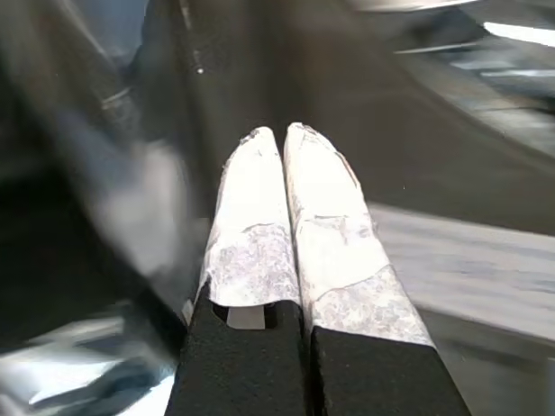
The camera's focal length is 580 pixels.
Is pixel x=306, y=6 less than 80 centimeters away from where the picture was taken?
Yes
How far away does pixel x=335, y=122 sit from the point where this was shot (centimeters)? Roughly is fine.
Roughly 48 centimeters
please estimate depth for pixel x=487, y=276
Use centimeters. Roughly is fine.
Roughly 47 centimeters
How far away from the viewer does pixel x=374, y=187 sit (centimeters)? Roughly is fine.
Roughly 49 centimeters
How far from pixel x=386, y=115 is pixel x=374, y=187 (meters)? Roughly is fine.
Roughly 0.07 meters
